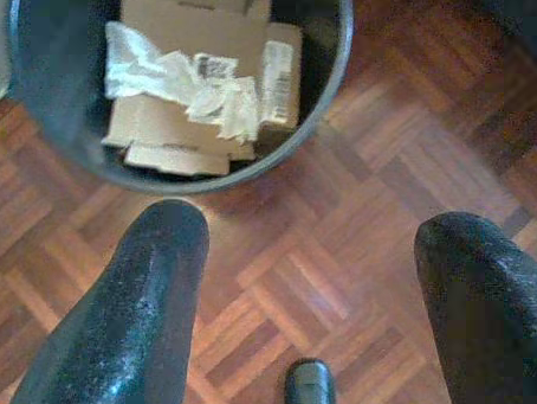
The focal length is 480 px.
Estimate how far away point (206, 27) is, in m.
0.544
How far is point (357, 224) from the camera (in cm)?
67.9
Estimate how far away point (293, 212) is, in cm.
68.3
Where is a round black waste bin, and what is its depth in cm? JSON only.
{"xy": [68, 98], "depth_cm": 46.5}
